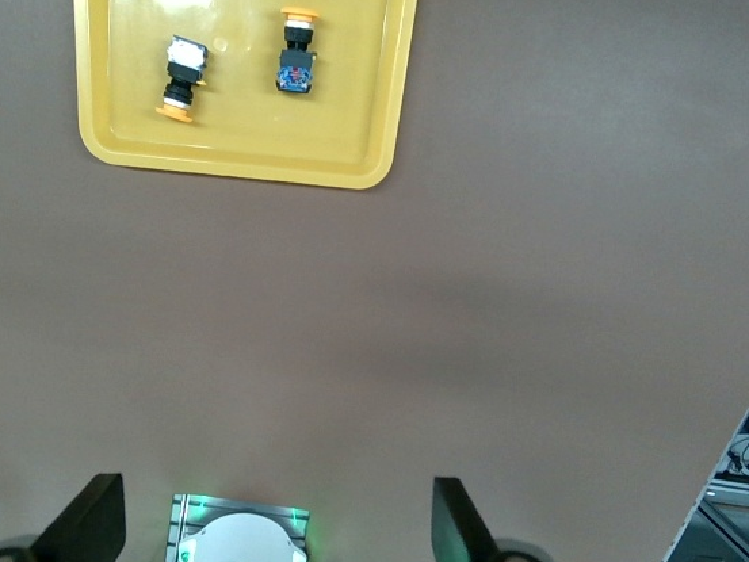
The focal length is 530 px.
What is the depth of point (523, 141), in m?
0.60
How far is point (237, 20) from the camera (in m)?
0.55
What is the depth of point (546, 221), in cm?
63.4
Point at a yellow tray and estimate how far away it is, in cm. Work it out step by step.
Location: (234, 140)
Edge pixels: (77, 79), (405, 79)
Apparent size = 405 - 77 = 328 px
Actual size ~ 33.9 cm
Distance = focal length * actual size / apparent size = 530 * 33.9 / 328 = 54.8 cm
